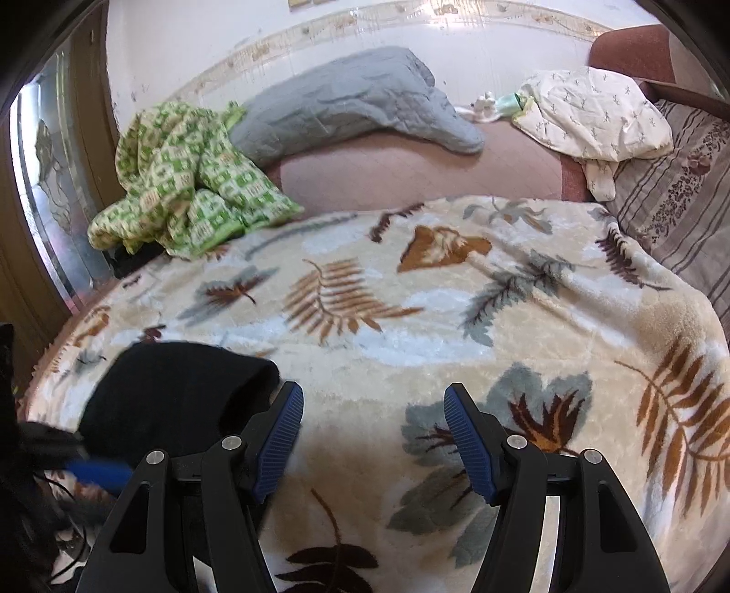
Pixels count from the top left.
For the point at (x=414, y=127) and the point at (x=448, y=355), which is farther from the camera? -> point at (x=414, y=127)
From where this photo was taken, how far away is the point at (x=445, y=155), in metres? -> 0.480
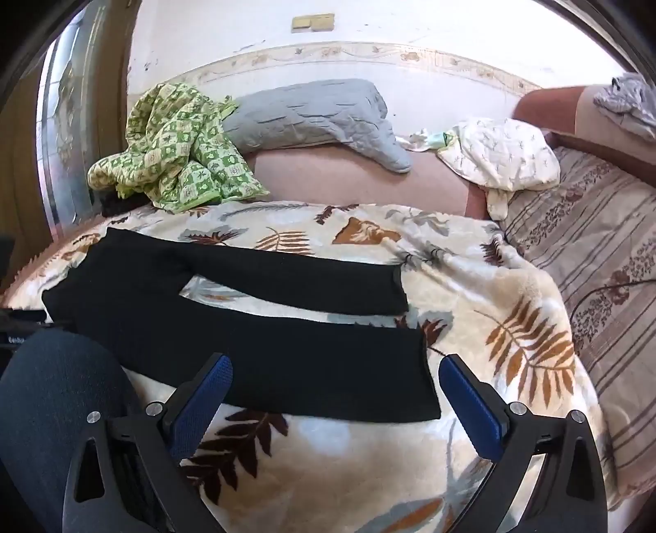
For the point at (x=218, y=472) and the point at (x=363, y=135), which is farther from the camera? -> point at (x=363, y=135)
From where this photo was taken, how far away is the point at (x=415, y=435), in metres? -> 0.163
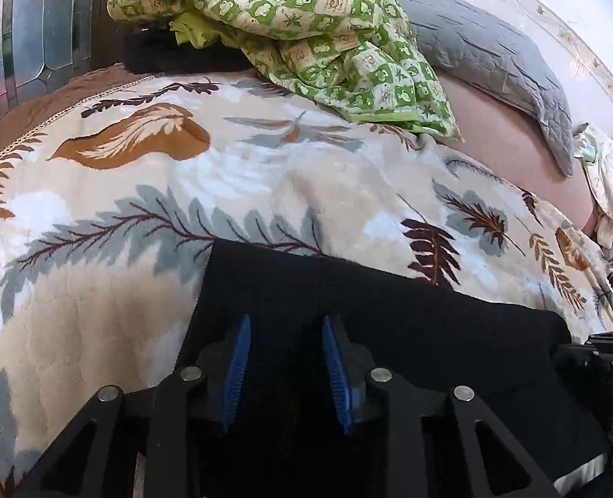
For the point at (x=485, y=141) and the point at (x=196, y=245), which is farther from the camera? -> point at (x=485, y=141)
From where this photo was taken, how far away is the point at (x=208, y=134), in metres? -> 0.233
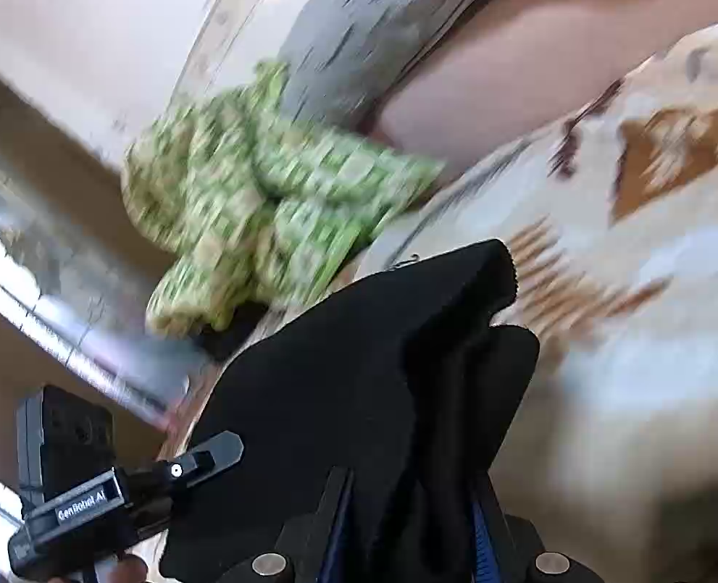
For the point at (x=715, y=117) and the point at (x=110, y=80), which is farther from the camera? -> point at (x=110, y=80)
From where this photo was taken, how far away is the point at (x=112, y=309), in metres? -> 1.214
